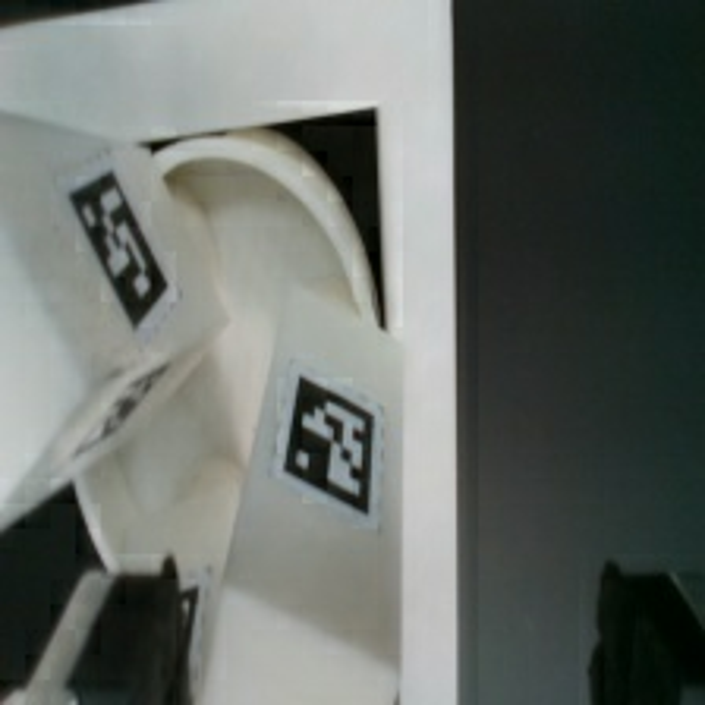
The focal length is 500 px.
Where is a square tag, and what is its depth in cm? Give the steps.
Pixel: (328, 439)
Edge pixels: (277, 438), (383, 450)
Span in pixels = √((383 − 277)² + (450 − 438)²) = 107 px
Physical span ≈ 2.6 cm
Distance from the camera = focal length × physical span / span in pixels = 500 × 2.6 / 107 = 12.1 cm
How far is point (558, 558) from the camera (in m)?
0.197
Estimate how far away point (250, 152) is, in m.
0.138
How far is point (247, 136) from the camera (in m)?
0.139
